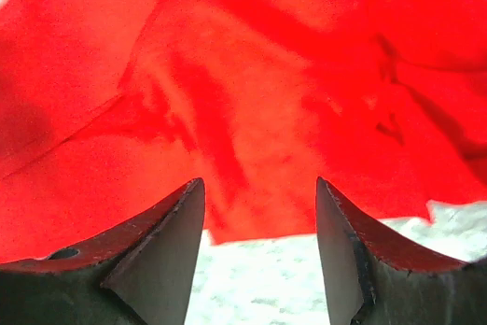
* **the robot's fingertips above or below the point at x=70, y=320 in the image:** above
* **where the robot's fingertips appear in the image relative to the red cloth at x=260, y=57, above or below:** below
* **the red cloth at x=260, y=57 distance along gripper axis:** 10.6 cm
